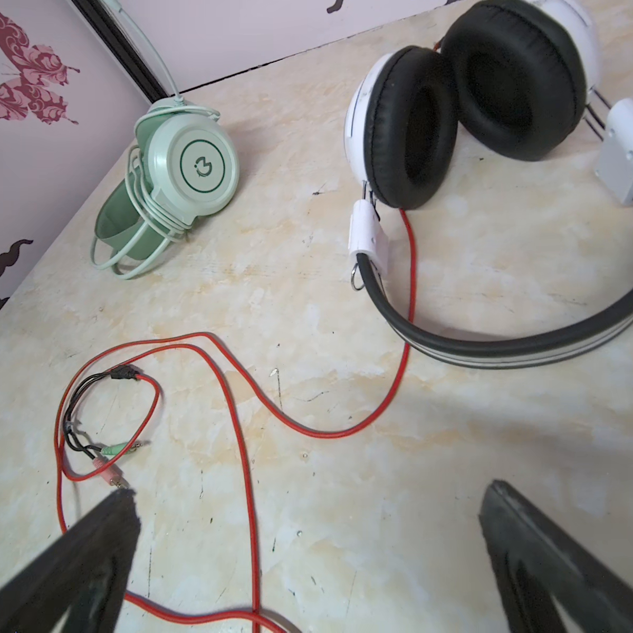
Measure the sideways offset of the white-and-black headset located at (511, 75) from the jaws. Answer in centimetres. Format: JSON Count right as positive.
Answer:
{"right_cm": 12.8}
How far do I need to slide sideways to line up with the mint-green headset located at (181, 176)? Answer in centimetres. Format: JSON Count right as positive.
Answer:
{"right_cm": -13.0}
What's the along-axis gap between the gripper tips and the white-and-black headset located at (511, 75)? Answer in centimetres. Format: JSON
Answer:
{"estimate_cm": 19.0}
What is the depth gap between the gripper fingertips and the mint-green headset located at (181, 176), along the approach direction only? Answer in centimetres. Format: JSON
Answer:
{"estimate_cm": 33.1}
